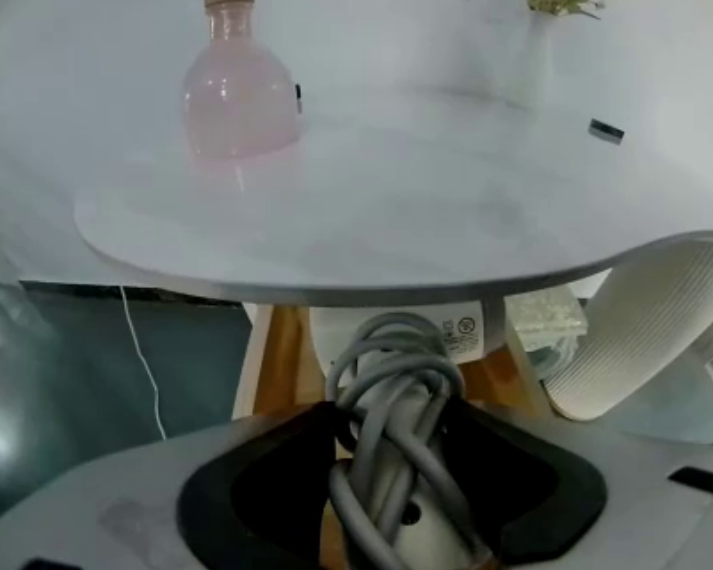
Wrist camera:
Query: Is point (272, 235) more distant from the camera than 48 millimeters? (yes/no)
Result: Yes
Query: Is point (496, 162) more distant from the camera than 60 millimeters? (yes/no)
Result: Yes
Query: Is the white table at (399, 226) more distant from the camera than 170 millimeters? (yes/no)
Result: No
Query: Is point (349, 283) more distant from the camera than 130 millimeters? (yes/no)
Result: No
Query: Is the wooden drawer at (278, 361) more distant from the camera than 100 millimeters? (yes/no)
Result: Yes
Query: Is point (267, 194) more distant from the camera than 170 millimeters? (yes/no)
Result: No
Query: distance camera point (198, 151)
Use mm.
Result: 145 millimeters
